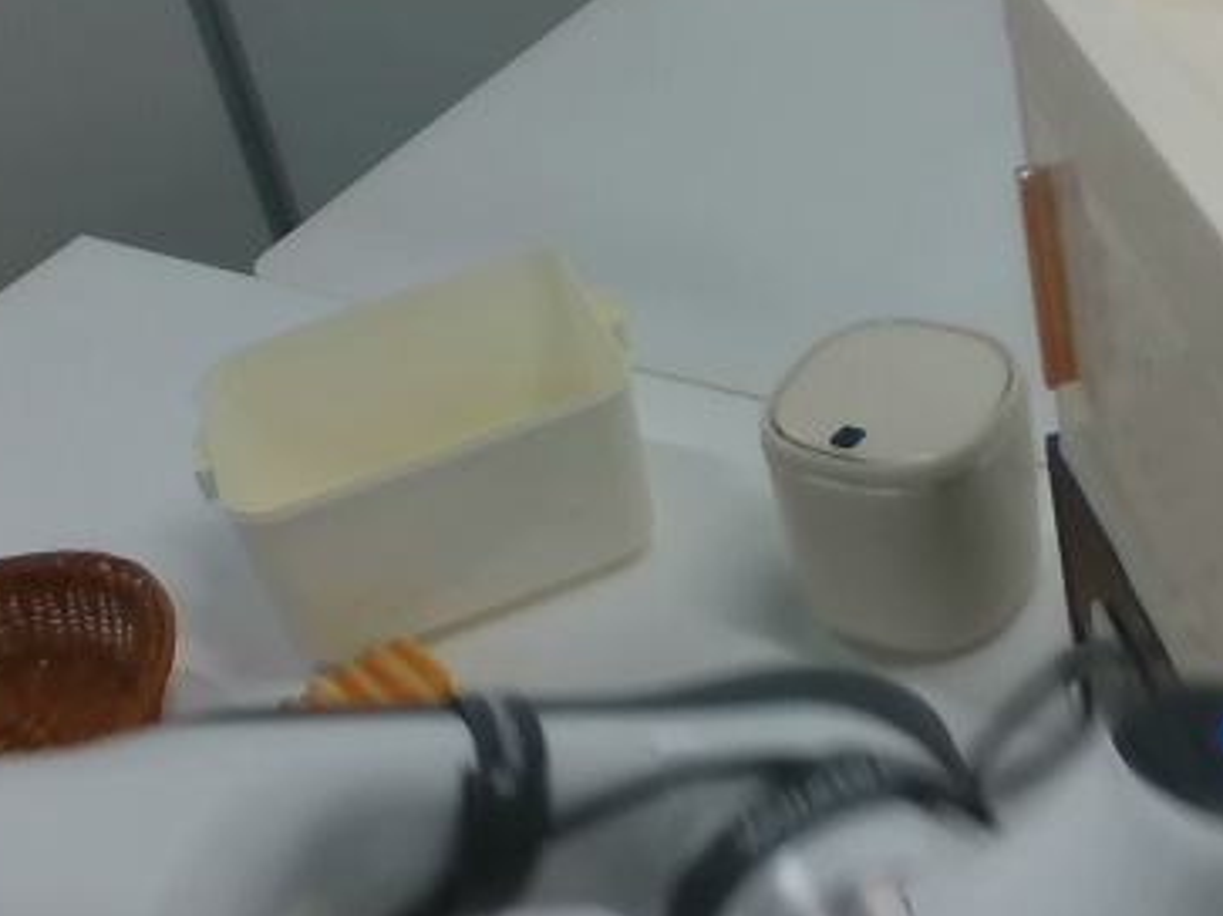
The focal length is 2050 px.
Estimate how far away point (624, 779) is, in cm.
55.4
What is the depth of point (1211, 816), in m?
0.47
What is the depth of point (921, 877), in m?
0.50
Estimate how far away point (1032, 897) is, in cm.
48.0
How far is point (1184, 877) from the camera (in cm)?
47.0
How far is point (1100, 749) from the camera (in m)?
0.50
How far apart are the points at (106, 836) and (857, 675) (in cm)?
23.8
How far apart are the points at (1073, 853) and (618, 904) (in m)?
0.14
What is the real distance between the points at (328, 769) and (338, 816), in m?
0.01
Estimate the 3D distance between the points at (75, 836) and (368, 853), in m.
0.11
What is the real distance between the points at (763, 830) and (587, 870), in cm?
5.5
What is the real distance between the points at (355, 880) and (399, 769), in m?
0.03
